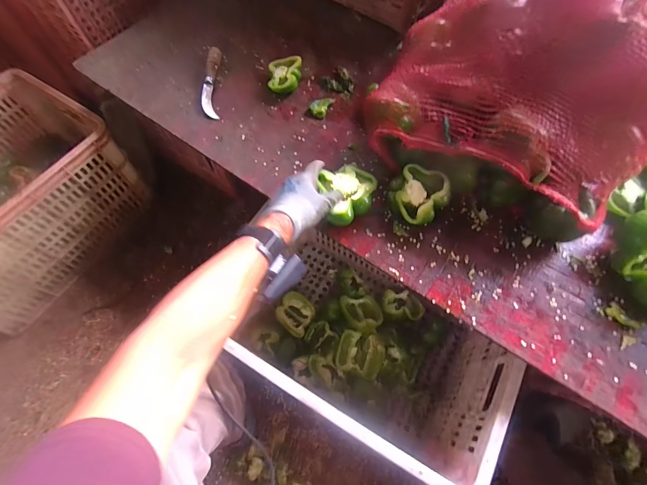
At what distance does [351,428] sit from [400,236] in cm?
30.3

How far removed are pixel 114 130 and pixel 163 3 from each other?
0.43 meters

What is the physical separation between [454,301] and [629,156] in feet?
1.01

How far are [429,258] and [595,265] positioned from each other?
0.862 feet

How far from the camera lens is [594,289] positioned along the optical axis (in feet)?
1.66

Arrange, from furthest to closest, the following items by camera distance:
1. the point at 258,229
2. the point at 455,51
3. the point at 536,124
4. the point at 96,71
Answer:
1. the point at 96,71
2. the point at 455,51
3. the point at 536,124
4. the point at 258,229

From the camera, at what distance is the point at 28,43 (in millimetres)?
1125

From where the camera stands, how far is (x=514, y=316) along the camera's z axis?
48.4 centimetres

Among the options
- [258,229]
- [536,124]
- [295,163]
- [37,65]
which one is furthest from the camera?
[37,65]

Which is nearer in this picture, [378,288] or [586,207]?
[586,207]

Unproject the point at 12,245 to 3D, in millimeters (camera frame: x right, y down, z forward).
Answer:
(-757, 8, 799)

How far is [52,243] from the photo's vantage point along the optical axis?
0.87 meters

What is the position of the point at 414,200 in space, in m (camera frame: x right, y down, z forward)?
(0.144, -0.066, 0.520)

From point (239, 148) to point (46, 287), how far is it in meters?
0.76

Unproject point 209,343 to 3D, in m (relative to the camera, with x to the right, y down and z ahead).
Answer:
(-0.102, 0.090, 0.291)

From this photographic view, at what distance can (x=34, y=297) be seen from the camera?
0.92m

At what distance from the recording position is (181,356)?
0.27 meters

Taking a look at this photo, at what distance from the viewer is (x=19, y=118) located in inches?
42.97

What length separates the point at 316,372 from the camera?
2.319 ft

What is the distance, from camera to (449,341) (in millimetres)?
802

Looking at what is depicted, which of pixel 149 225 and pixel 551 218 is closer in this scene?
pixel 551 218

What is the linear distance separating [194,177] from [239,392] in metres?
0.65

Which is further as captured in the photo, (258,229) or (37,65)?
(37,65)
